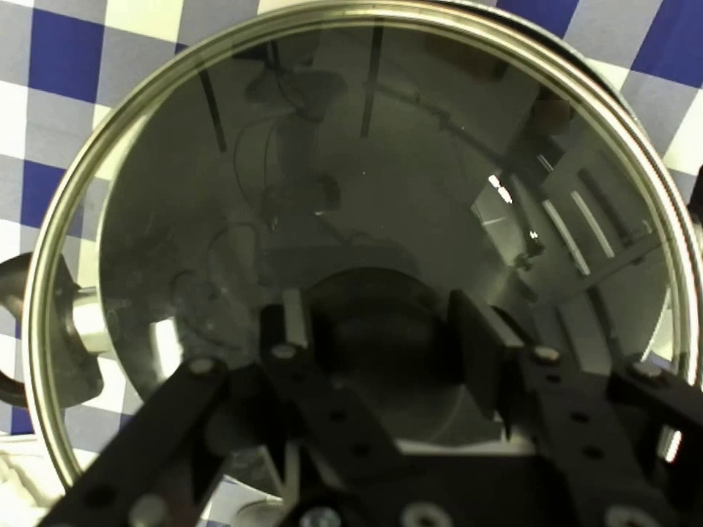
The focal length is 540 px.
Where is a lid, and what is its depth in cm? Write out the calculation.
Location: (367, 151)
Opposite edges: (35, 258), (678, 195)
Size in the image = √((678 - 35)² + (258 - 195)²) = 646 px
Real size ≈ 24.4 cm
Depth = focal length · real size / size in the image = 540 · 24.4 / 646 = 20.4 cm
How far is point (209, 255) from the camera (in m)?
0.211
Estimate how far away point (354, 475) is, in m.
0.082
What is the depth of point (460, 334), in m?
0.157
